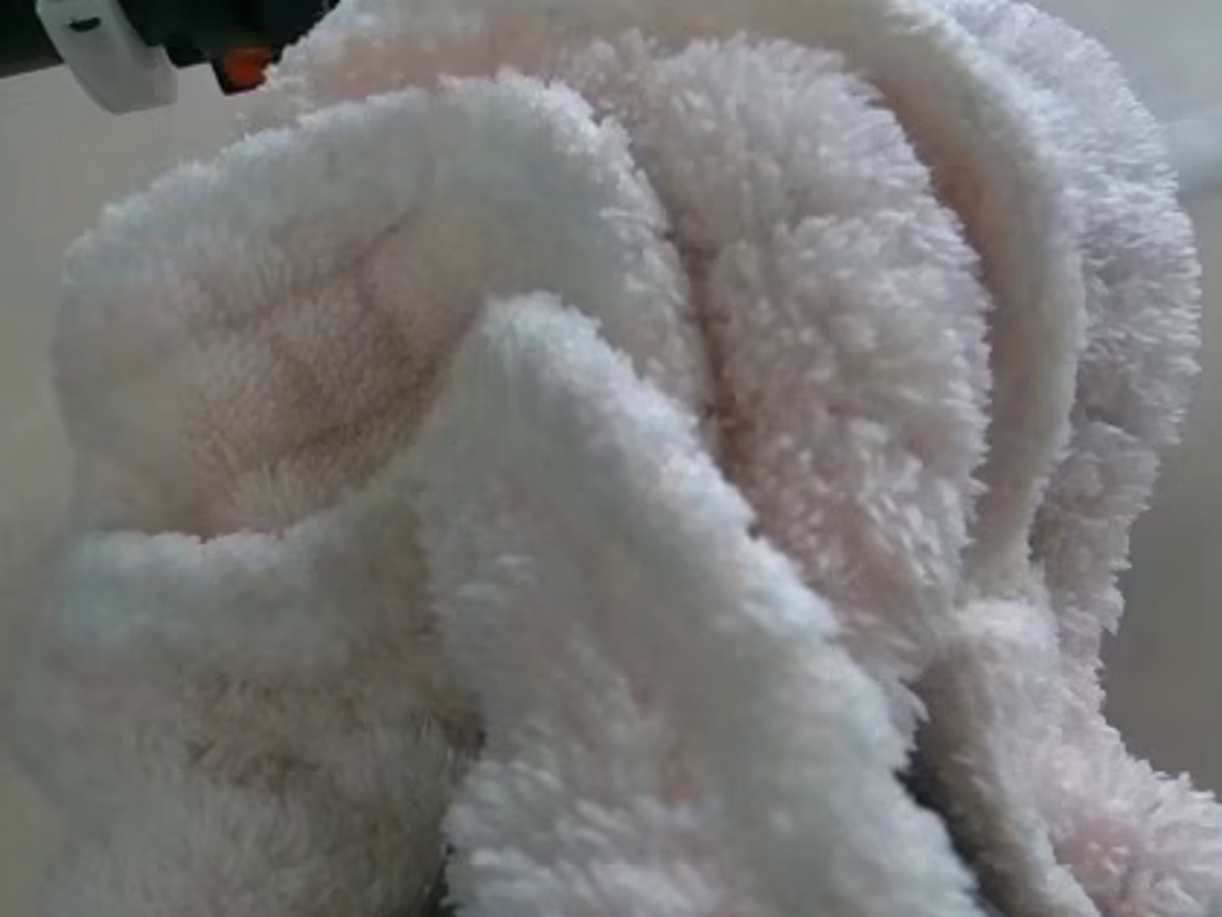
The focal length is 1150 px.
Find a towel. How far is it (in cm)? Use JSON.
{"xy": [583, 601], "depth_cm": 6.0}
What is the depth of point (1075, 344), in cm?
7.4
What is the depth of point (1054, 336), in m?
0.07
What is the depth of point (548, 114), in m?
0.07
